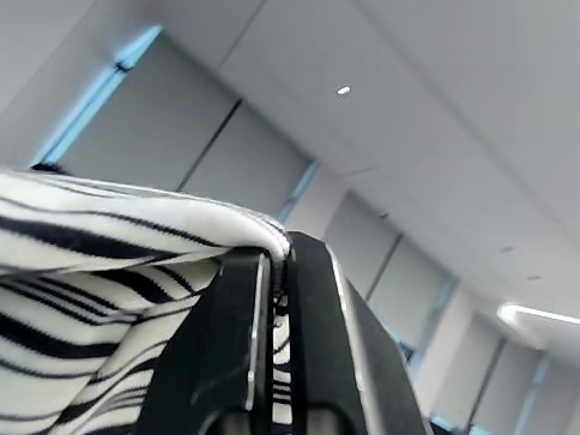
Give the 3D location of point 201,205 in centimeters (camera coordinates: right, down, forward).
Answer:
(-2.1, -0.3, 8.4)

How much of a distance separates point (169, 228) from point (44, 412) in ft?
0.199

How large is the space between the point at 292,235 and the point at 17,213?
0.060 m

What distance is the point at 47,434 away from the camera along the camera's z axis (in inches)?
3.73

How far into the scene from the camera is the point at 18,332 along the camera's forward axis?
86mm

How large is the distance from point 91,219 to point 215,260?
0.029 m

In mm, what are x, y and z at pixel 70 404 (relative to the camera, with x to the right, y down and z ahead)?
(-59, 50, 97)

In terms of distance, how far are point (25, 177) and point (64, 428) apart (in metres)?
0.069

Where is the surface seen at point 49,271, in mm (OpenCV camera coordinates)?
(-53, 12, 79)

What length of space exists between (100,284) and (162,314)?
0.059 ft

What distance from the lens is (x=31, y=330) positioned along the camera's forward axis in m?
0.086

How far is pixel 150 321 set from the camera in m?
0.098

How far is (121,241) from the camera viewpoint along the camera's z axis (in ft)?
0.259

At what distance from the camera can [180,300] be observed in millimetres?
97

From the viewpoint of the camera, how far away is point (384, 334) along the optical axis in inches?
2.54

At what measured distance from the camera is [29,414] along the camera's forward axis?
0.091 m

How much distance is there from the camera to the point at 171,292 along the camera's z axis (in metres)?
0.096
